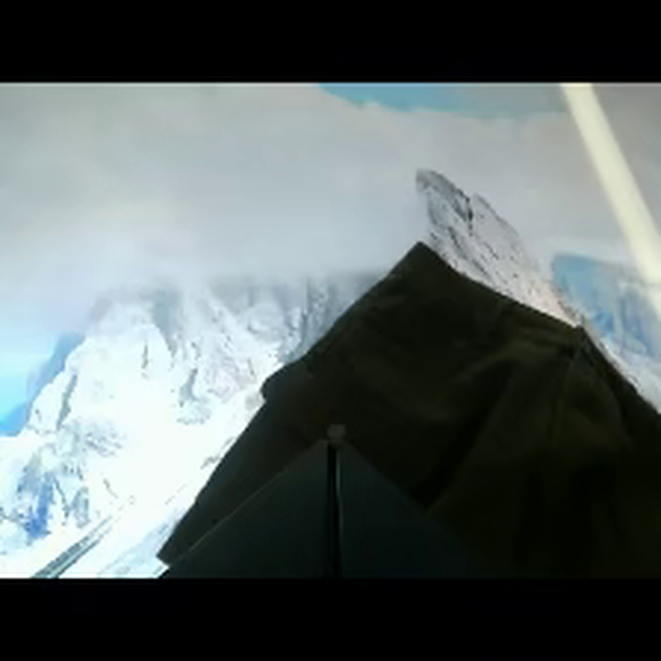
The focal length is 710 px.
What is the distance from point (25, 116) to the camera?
0.68 m

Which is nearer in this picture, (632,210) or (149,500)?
(149,500)

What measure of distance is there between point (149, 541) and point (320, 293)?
0.25 metres

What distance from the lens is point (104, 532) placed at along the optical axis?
1.662 feet

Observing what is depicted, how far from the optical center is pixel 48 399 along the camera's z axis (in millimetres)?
542

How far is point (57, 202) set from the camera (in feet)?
2.08

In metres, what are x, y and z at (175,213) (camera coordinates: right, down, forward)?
(-0.122, -0.116, 0.645)

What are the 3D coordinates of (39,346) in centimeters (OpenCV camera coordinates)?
(-21.4, 0.4, 56.1)

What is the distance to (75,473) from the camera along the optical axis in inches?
20.47

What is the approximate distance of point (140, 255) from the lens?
0.62 meters

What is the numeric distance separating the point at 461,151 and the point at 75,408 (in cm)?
45.9

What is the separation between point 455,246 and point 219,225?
221mm

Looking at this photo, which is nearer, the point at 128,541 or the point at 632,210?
the point at 128,541

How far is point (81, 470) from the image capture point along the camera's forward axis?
0.52m

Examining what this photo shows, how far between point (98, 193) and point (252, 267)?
15.9 centimetres

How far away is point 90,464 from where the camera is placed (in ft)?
1.72

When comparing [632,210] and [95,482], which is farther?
[632,210]

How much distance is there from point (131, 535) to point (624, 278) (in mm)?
501

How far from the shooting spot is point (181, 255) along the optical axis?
2.046 feet

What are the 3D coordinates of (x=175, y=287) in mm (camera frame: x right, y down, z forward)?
(-115, -46, 605)

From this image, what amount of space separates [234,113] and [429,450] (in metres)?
0.40
